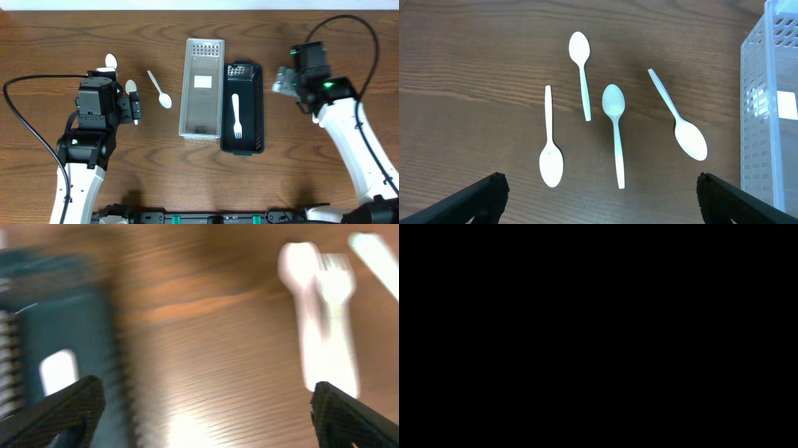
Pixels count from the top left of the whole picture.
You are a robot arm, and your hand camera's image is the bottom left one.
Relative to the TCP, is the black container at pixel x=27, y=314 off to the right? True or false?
false

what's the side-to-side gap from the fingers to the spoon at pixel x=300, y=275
It's 10.4 centimetres right.

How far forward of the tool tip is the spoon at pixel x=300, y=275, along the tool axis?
Around 20.1 centimetres forward.

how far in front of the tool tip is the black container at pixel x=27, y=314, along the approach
17.0 centimetres or so.

